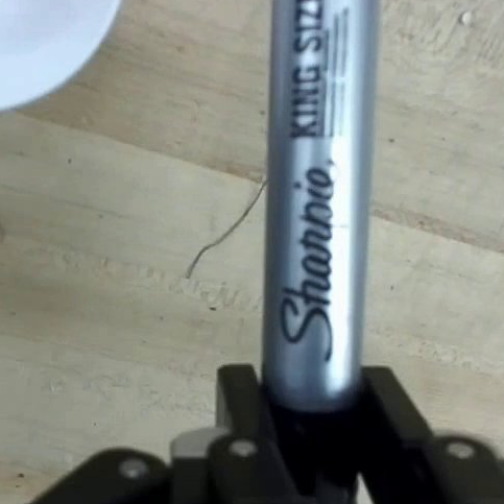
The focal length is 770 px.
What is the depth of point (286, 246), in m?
0.149
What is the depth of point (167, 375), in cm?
32.7
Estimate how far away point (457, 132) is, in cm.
26.9
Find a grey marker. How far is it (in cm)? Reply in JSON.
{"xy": [297, 266], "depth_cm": 14.8}
